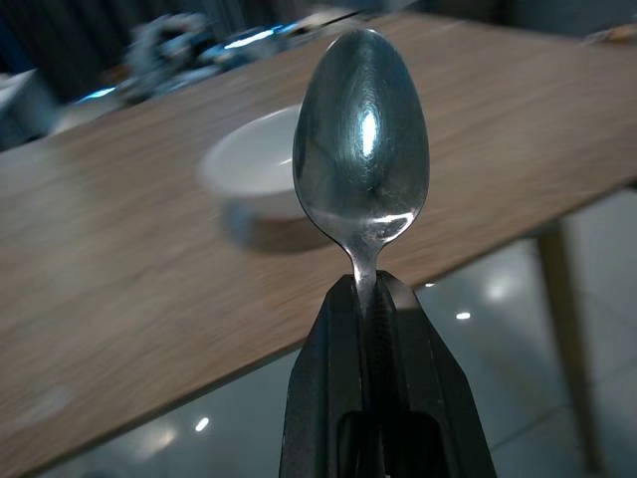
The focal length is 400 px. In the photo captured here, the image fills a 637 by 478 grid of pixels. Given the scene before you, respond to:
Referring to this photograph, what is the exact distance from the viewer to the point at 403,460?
2.69 inches

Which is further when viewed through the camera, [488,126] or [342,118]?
[488,126]

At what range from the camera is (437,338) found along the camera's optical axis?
7.9cm

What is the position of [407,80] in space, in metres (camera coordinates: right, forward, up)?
(0.028, 0.125, 0.047)

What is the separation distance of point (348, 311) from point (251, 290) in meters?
0.19

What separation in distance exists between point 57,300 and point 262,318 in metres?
0.19

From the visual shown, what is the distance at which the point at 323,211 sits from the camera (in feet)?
0.40

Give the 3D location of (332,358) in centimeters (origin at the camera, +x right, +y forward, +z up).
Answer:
(0.3, 7.2, -2.2)

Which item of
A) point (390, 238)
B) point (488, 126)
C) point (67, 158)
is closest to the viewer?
point (390, 238)

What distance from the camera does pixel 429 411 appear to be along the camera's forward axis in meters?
0.06

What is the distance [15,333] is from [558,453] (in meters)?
0.87

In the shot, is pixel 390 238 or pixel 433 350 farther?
pixel 390 238

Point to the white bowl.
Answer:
(255, 163)

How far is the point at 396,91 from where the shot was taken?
0.404 feet

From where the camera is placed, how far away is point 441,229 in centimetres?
26.7

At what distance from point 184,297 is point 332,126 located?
7.96 inches

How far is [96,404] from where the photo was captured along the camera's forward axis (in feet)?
0.76

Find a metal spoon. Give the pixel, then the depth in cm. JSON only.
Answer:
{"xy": [364, 140], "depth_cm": 12.1}

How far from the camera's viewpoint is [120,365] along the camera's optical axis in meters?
0.25
